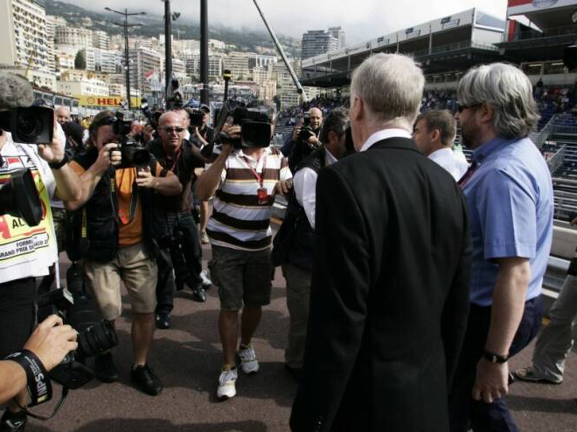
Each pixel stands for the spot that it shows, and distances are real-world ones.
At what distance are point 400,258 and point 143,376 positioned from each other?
2.60 m

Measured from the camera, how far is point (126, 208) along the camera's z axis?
325cm

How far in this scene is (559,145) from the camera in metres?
20.9

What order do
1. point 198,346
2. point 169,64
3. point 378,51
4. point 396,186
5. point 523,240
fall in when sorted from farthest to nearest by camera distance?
point 378,51 > point 169,64 > point 198,346 > point 523,240 > point 396,186

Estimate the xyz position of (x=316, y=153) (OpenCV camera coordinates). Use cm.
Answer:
(21, -46, 308)

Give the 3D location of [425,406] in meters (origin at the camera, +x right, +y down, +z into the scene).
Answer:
(0.46, 0.64, 1.42)

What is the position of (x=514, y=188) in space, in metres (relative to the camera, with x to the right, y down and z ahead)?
(0.96, -0.12, 1.76)

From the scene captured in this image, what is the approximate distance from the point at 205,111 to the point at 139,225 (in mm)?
5591

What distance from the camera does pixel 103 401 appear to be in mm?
3057

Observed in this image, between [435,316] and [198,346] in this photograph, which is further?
[198,346]

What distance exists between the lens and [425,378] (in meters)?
1.42

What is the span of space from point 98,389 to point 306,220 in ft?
6.54

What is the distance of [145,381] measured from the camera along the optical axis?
10.4 feet

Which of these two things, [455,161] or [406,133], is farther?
[455,161]

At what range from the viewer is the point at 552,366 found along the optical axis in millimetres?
3196

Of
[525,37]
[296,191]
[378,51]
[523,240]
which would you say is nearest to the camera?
[523,240]

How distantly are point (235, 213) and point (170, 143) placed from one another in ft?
4.59

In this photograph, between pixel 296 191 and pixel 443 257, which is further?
pixel 296 191

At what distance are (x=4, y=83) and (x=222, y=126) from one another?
172 cm

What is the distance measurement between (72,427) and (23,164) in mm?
1706

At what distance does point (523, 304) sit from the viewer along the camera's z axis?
1773 mm

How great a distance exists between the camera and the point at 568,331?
3.13 m

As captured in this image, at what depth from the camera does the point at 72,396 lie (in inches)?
122
